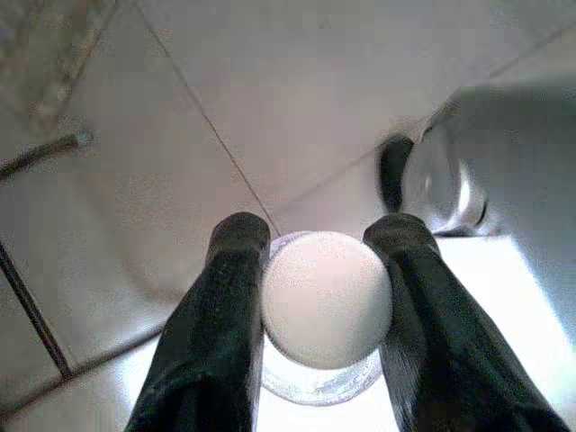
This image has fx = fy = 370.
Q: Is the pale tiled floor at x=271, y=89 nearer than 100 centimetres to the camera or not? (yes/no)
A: Yes
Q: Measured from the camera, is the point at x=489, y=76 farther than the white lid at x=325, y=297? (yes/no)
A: Yes
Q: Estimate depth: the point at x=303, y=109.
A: The depth is 59.3 centimetres.
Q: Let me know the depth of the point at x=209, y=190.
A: It's about 62.6 centimetres away.
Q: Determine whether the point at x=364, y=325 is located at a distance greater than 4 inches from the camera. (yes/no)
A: No
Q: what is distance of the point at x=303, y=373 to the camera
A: It's roughly 8.3 centimetres from the lens.
